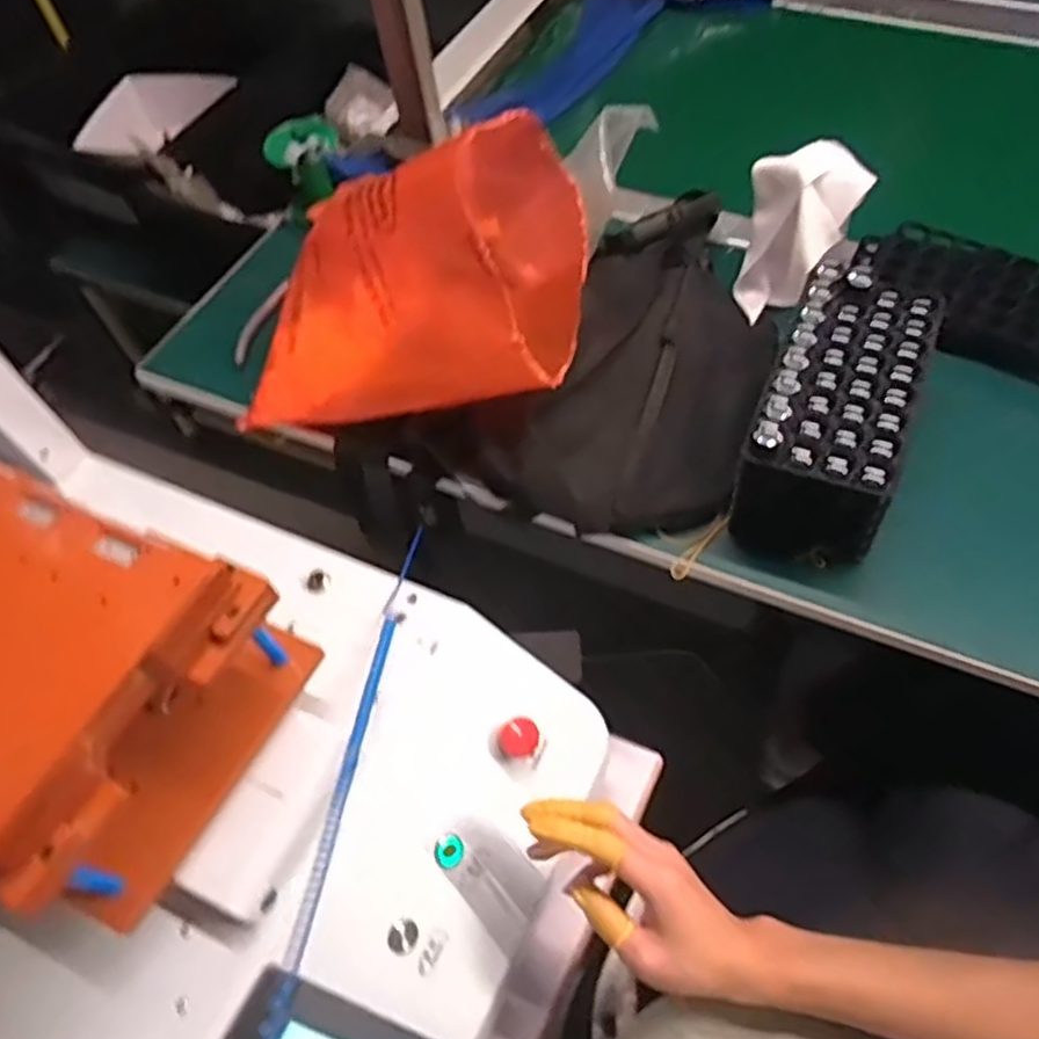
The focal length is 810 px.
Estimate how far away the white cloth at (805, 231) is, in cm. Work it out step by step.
Edge pixels: (840, 142), (741, 309)
Real size ~ 15.7 cm
Size in the image = sqrt((840 - 741)**2 + (309 - 142)**2) = 194 px
Depth = focal length * real size / size in the image = 810 * 15.7 / 194 = 65.6 cm
